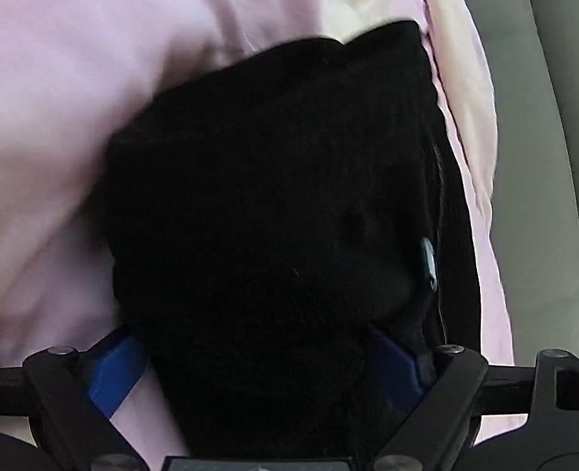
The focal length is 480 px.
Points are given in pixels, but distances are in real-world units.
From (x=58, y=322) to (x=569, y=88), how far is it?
124.5cm

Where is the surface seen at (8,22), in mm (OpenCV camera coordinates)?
(-70, -53, 96)

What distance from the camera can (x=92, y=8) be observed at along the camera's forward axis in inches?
4.68

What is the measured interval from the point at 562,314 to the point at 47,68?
1271mm

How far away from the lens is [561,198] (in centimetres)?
105.6

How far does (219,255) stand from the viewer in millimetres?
117

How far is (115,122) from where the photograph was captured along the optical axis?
13.0 cm

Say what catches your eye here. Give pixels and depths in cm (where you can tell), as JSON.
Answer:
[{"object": "small teal tag", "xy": [428, 263]}, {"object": "pants", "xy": [274, 202], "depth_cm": 11.5}]

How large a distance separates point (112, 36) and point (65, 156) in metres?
0.040

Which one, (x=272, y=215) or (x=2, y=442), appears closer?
(x=2, y=442)

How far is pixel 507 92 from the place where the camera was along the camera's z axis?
3.491 ft

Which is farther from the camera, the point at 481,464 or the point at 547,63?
the point at 547,63

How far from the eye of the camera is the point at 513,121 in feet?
3.514

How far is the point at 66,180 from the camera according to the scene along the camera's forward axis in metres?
0.119

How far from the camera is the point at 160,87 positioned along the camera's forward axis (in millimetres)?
145

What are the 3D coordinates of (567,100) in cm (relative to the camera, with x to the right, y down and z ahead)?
(70.2, -32.6, 102.6)

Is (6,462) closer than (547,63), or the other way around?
(6,462)
